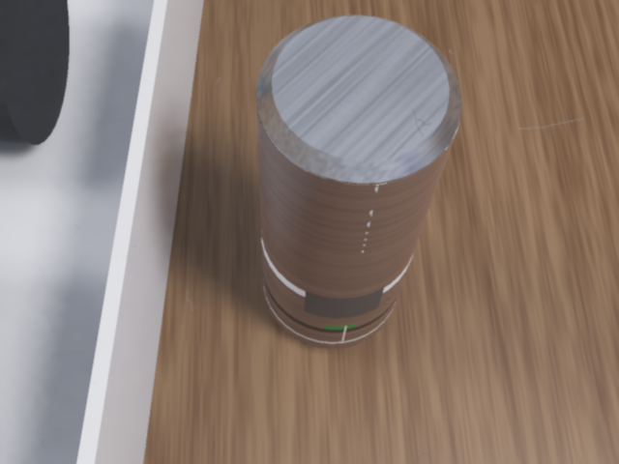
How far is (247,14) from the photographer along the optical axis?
1.261 ft

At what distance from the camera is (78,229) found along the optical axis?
326mm

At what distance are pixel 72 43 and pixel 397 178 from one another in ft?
0.757

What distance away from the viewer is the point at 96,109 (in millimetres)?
353

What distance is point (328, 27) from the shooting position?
210 millimetres

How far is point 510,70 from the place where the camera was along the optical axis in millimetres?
375

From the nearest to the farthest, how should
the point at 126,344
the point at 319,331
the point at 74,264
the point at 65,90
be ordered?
the point at 126,344
the point at 319,331
the point at 74,264
the point at 65,90

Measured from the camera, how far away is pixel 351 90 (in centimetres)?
20.1

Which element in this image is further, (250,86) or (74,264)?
(250,86)

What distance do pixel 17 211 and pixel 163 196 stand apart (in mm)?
70

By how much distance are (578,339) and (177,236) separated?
16.6 cm

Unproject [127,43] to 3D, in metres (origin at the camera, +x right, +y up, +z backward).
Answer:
(-0.084, 0.088, -0.370)

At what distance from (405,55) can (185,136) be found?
0.164 m

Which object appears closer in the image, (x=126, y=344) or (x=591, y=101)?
(x=126, y=344)

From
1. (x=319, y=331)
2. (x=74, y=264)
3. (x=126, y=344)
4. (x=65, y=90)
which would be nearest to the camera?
(x=126, y=344)

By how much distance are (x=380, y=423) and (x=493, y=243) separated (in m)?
0.091

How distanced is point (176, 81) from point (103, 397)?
143mm

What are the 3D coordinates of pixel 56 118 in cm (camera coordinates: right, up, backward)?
(-10.9, 4.9, -34.5)

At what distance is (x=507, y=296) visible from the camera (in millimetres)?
323

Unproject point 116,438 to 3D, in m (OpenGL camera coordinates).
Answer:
(-0.058, -0.062, -0.241)

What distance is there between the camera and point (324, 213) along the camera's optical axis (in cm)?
21.0

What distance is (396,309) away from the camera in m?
0.318
